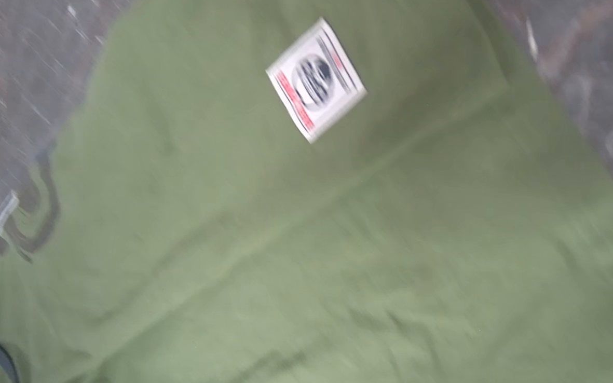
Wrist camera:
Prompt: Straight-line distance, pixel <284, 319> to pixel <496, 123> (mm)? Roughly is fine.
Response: Looks like 157 millimetres.

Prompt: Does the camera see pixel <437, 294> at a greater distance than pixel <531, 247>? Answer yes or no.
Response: yes

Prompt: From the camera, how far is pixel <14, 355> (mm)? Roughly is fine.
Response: The depth is 370 millimetres.

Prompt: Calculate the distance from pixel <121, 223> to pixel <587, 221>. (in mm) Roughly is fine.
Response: Estimated: 293 millimetres.

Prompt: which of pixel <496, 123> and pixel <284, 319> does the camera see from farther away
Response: That's pixel <284, 319>.

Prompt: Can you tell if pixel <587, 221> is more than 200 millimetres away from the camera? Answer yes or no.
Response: no

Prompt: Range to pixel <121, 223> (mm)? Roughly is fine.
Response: Around 280 millimetres.

